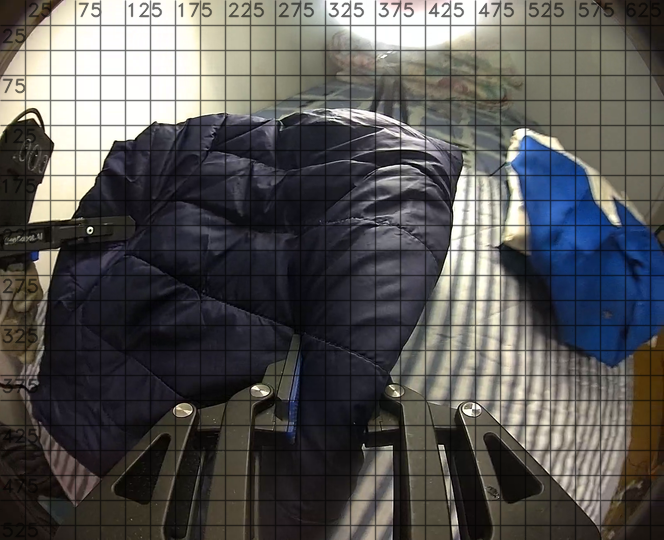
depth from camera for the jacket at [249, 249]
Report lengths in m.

0.158 meters

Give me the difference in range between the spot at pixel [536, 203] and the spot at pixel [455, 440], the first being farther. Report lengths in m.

0.139 meters

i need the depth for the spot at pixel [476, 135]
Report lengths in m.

0.505 meters

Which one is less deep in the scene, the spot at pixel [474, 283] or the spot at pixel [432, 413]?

the spot at pixel [432, 413]

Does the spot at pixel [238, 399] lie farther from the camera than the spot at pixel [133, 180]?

no

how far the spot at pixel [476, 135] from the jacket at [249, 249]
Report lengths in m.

0.655 meters

